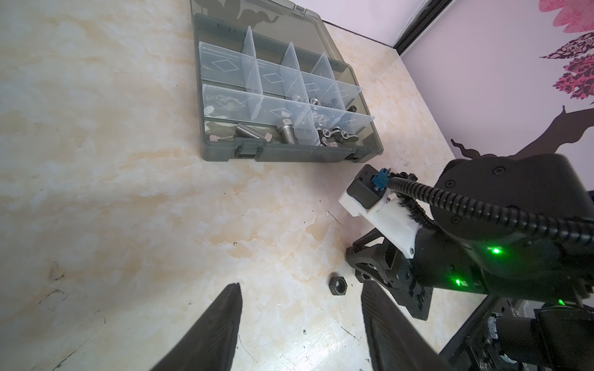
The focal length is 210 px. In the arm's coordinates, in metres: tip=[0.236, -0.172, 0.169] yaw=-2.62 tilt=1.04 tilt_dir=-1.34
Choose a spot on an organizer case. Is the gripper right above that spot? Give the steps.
Organizer case: pixel (289, 154)
Going straight down, the gripper lands at: (231, 300)
Error right in the image ≈ 0.048 m
Error up in the image ≈ 0.167 m
Image right, in the arm's axes = (cos(yaw), sin(yaw)) = (cos(-2.62), sin(-2.62)) = (-0.867, -0.498)
Image up, in the arm's axes = (-sin(yaw), cos(yaw)) = (0.498, -0.867)
Move = error right · image right + error up · image up = 0.048 · (-0.867, -0.498) + 0.167 · (0.498, -0.867) = (0.042, -0.169) m
Goal = tip + move = (0.236, -0.172) + (0.042, -0.169) = (0.278, -0.341) m
Distance to move = √(0.042² + (-0.169)²) = 0.174 m
Lined up (within 0.02 m)? 0.174 ≥ 0.02, so no
